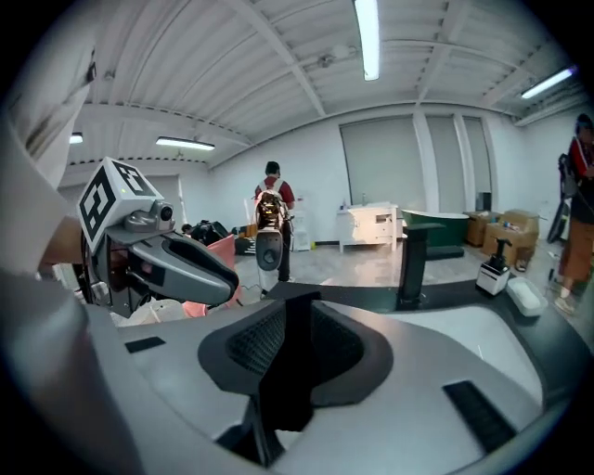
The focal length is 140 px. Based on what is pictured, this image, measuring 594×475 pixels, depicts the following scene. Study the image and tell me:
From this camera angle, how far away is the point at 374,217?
215.4 centimetres

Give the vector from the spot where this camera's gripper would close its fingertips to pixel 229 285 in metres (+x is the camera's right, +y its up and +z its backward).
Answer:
(-0.061, 0.001, -0.018)

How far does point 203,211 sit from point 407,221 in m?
5.238

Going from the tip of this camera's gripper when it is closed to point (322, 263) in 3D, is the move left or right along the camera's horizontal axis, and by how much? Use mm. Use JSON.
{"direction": "right", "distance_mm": 402}

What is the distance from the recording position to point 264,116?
2.313 meters

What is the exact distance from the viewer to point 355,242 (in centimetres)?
238.6

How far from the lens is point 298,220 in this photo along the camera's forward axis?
2.918m

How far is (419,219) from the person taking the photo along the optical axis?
5.775ft

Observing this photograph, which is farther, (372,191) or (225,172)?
(225,172)

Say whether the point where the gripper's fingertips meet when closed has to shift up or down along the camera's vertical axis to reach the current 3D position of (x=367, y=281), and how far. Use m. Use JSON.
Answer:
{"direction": "down", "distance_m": 0.557}

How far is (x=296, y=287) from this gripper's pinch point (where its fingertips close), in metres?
0.354

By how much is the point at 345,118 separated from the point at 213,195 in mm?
4343

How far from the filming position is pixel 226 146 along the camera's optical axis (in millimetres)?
3196

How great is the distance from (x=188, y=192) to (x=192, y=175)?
1.752ft

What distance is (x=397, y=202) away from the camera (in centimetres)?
241.8

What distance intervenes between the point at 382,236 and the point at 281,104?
9.722 feet

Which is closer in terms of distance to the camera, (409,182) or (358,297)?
(358,297)

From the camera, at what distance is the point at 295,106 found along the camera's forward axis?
2146 millimetres

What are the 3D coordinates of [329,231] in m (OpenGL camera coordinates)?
(0.661, 0.013, -3.016)

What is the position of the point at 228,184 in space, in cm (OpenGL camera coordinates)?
(-208.8, 143.3, -382.5)

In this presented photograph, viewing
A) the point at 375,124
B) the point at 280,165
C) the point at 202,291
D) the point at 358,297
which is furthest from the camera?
the point at 280,165

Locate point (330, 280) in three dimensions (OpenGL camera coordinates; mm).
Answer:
(417, -630, -1739)

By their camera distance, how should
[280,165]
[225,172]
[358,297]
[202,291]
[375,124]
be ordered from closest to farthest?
1. [202,291]
2. [358,297]
3. [375,124]
4. [280,165]
5. [225,172]

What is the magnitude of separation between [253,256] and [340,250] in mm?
1861

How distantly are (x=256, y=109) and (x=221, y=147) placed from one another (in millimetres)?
1778

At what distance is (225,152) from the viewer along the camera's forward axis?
346.9 centimetres

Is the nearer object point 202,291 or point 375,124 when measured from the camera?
point 202,291
